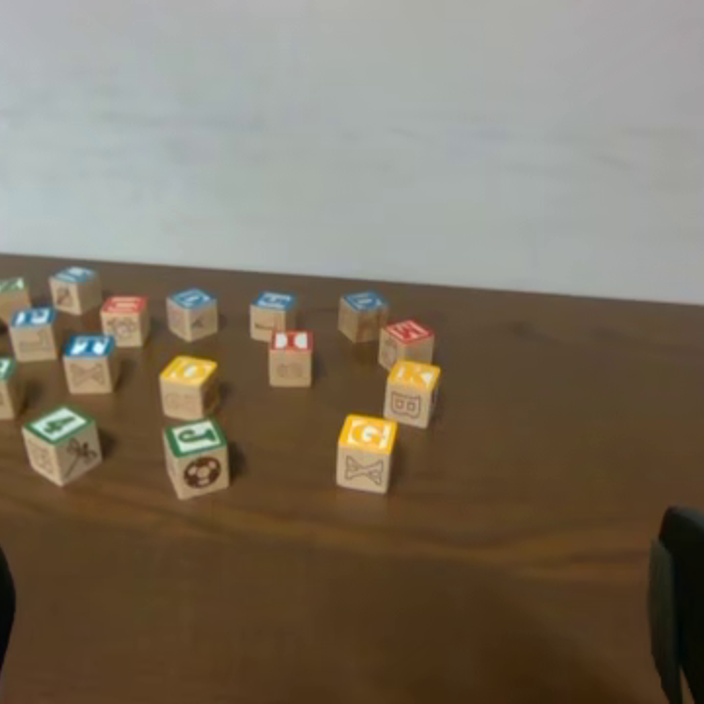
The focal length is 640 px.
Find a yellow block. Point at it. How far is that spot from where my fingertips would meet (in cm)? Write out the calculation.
Where the fingertips would meet: pixel (313, 582), depth: about 9.5 cm
Yellow block: pixel (366, 437), depth: about 35.8 cm
Forward = object depth - fingertip depth = 35.8 - 9.5 = 26.3 cm
Right of the fingertips: about 3.0 cm
Down from the fingertips: about 1.5 cm
Distance = sqrt(forward^2 + right^2 + down^2) = sqrt(26.3^2 + 3.0^2 + 1.5^2) = 26.5 cm
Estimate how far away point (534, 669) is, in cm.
26.9
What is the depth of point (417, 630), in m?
0.28
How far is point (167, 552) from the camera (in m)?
0.32
